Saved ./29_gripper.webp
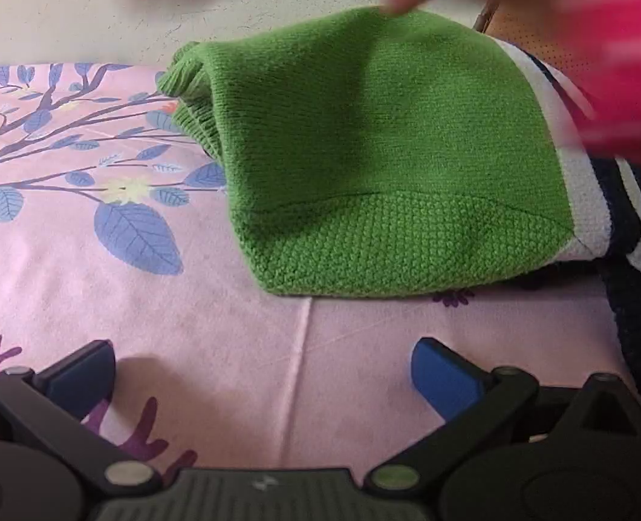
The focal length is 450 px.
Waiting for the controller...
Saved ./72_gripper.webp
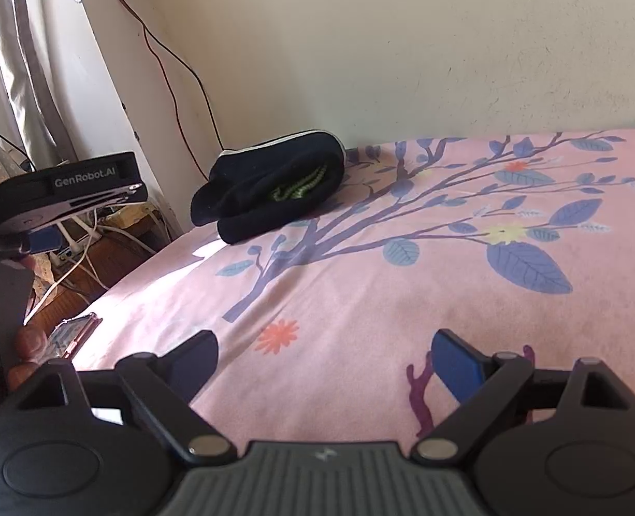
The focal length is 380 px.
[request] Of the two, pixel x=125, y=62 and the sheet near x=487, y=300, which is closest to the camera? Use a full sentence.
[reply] From the camera's viewpoint, the closer of pixel x=125, y=62 and the sheet near x=487, y=300 is the sheet near x=487, y=300.
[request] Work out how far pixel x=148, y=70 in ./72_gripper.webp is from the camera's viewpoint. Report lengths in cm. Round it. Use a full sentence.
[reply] The camera depth at pixel x=148, y=70 in ./72_gripper.webp is 65 cm.
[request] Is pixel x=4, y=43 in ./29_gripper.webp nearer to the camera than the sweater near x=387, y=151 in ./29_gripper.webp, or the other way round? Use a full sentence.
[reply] For the sweater near x=387, y=151 in ./29_gripper.webp versus pixel x=4, y=43 in ./29_gripper.webp, closer to the camera is the sweater near x=387, y=151 in ./29_gripper.webp.
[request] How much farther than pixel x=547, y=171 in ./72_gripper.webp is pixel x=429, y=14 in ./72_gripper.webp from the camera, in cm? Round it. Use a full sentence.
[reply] The range offset of pixel x=429, y=14 in ./72_gripper.webp beyond pixel x=547, y=171 in ./72_gripper.webp is 8 cm.
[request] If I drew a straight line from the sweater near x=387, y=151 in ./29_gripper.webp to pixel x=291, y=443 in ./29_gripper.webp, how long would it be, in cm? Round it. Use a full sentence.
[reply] In the real scene, the sweater near x=387, y=151 in ./29_gripper.webp and pixel x=291, y=443 in ./29_gripper.webp are separated by 12 cm, point to point.
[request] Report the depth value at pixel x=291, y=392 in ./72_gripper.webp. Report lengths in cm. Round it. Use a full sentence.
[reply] The z-distance from the camera to pixel x=291, y=392 in ./72_gripper.webp is 20 cm.
